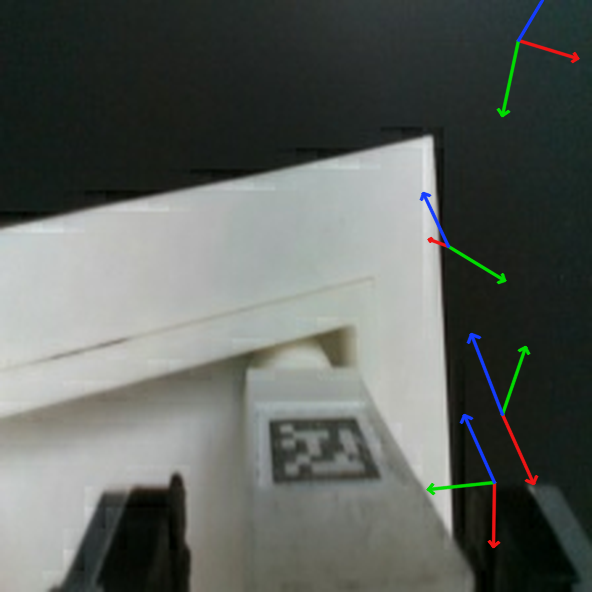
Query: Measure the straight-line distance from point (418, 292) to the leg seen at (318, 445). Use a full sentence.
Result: From point (418, 292) to the leg seen at (318, 445) it is 2.2 inches.
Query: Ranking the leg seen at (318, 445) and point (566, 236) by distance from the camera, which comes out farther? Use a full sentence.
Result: When the leg seen at (318, 445) and point (566, 236) are compared by camera distance, the farther is point (566, 236).
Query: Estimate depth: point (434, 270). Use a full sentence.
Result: The photo places point (434, 270) at a depth of 4.7 inches.
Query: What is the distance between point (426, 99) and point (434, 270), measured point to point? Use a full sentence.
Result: The Euclidean distance from point (426, 99) to point (434, 270) measures 1.7 inches.
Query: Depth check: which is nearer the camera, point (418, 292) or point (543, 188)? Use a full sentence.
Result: Between point (418, 292) and point (543, 188), the one more in the foreground is point (418, 292).
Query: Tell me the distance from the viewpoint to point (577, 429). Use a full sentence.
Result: Point (577, 429) appears at a camera distance of 6.4 inches.
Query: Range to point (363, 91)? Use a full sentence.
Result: Point (363, 91) appears at a camera distance of 5.6 inches.
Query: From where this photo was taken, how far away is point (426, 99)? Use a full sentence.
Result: Point (426, 99) has a depth from the camera of 5.7 inches.
